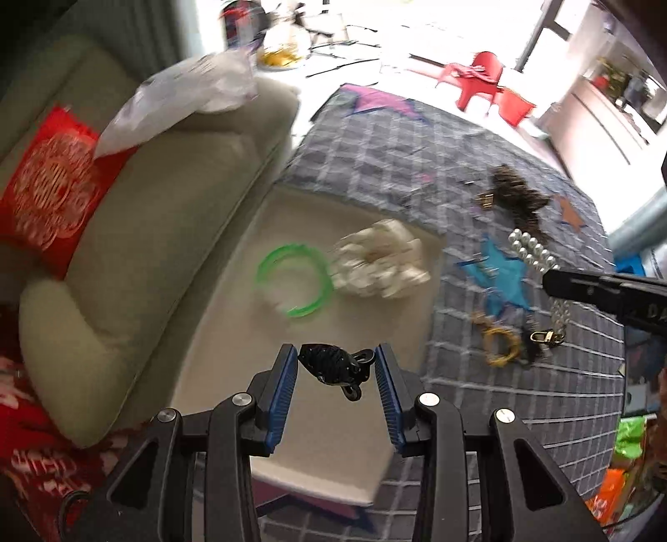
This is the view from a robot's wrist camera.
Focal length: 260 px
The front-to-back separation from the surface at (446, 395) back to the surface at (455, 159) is 5.3 inches.
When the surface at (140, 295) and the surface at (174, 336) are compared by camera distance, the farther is the surface at (174, 336).
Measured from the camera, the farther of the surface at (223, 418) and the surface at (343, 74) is the surface at (343, 74).
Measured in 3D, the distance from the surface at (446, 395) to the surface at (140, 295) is 19.4 inches.
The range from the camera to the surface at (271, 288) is 10.4 inches.
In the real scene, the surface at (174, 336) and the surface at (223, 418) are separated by 19.5 inches, point to point.
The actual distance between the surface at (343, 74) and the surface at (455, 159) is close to 69.3 inches.
